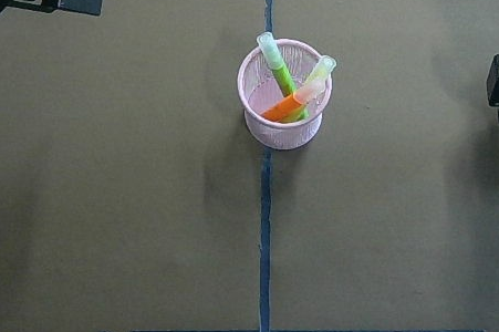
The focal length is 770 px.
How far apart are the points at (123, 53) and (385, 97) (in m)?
0.294
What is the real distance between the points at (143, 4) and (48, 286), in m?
0.320
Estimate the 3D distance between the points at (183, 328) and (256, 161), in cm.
18.1
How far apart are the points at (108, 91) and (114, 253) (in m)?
0.175
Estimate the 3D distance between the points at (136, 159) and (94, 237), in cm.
8.9
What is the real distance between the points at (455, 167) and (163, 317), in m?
0.335
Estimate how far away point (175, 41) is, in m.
0.864
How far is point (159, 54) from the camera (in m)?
0.859
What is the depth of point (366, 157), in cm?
81.8
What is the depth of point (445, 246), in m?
0.788
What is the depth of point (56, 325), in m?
0.759
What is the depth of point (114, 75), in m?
0.854
